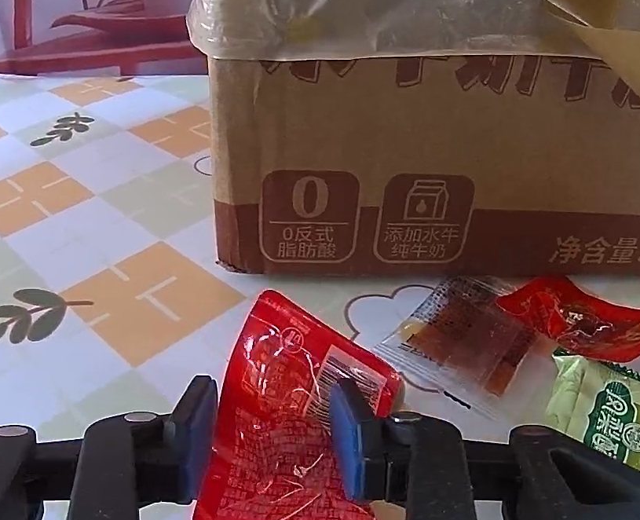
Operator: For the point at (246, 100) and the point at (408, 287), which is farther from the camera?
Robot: the point at (408, 287)
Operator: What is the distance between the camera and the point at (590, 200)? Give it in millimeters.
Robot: 224 millimetres
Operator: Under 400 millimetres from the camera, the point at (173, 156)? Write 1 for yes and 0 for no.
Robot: 1
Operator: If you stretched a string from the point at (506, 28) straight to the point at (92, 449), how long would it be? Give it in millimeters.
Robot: 168 millimetres
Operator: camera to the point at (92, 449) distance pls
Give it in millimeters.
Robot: 86 millimetres
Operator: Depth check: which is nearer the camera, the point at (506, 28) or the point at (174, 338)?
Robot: the point at (506, 28)
